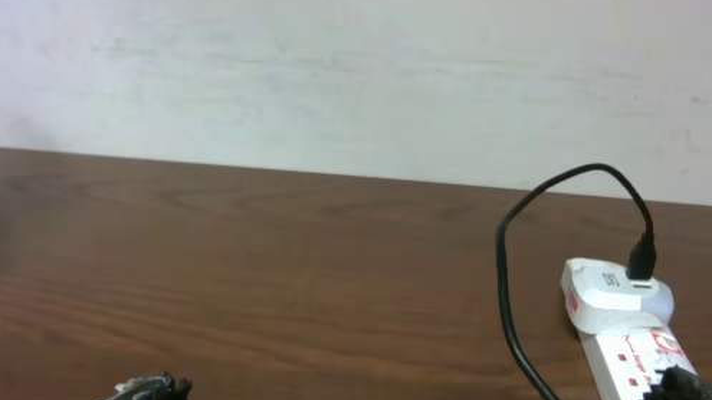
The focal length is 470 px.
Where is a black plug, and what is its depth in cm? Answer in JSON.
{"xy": [640, 265], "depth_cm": 33.5}
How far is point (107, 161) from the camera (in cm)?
61.7
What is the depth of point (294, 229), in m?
0.490
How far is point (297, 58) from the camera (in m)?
0.544
